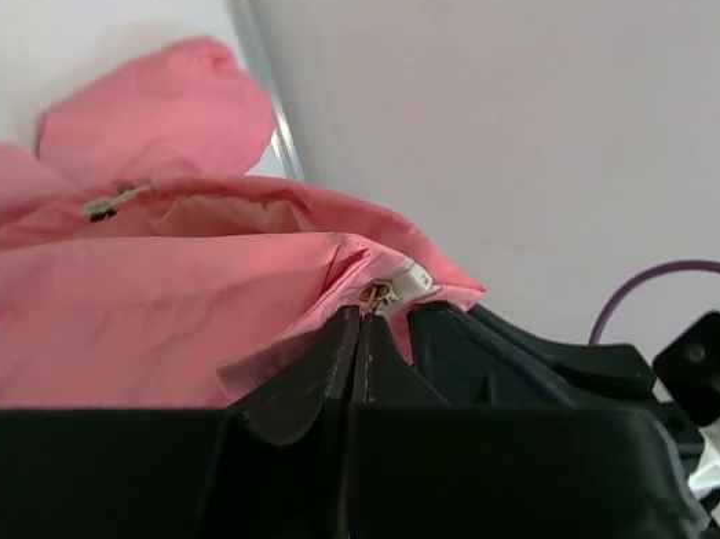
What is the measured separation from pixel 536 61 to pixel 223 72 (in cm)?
35.2

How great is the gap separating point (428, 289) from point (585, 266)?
1.977 feet

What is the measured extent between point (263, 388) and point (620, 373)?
6.82 inches

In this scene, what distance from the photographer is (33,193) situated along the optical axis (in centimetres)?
37.3

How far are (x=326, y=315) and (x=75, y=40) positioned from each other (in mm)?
450

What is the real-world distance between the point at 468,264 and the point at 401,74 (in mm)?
276

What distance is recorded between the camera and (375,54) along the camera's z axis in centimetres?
69.6

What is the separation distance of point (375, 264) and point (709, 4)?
0.566 metres

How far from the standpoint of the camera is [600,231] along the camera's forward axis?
0.666 metres

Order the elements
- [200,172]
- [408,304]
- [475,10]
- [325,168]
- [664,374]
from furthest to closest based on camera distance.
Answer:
[325,168] → [475,10] → [200,172] → [664,374] → [408,304]

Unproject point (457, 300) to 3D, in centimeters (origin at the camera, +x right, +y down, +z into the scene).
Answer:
(3.0, 0.9, 16.3)

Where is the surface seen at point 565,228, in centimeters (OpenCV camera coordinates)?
(26.4, -5.2, 68.5)

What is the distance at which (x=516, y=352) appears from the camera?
6.85 inches

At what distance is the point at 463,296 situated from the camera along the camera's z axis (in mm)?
163

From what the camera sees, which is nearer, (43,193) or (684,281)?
(43,193)

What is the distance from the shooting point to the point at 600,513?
0.030m

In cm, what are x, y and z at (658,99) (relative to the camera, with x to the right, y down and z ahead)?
(32.9, -18.7, 57.5)

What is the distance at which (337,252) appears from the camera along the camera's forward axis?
0.160 meters

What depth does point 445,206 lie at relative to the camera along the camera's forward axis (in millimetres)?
745

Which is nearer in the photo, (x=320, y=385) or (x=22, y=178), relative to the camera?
(x=320, y=385)

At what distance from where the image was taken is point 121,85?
18.30 inches

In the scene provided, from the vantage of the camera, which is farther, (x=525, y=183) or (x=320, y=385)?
(x=525, y=183)

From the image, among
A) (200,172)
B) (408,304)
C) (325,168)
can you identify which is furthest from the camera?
(325,168)
